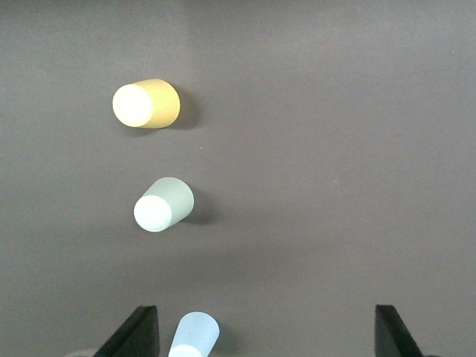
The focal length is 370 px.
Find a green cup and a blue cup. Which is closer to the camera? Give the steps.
Green cup: at (163, 204), depth: about 52.7 cm
Blue cup: at (193, 342), depth: about 60.3 cm
Depths: 52.7 < 60.3
Closer to the camera: green cup
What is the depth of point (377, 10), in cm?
53.5
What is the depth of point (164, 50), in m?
0.559
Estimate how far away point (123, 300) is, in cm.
67.1
